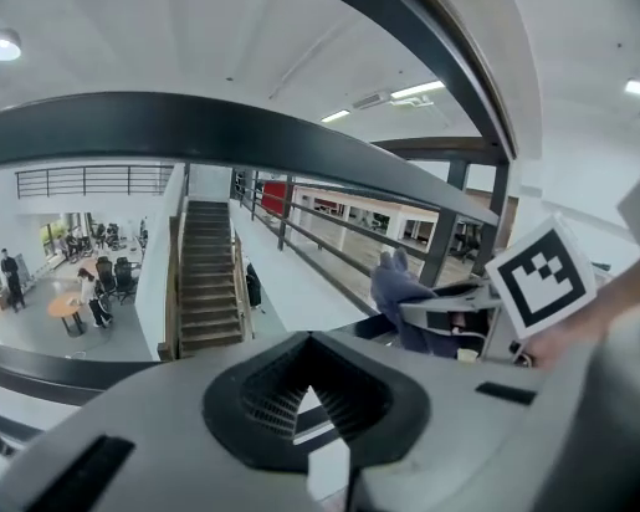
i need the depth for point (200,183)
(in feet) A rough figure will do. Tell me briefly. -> 20 feet, roughly.
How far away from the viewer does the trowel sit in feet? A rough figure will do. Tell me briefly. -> I can't see the trowel here.
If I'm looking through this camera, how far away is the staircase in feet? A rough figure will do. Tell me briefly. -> About 12 feet from the camera.
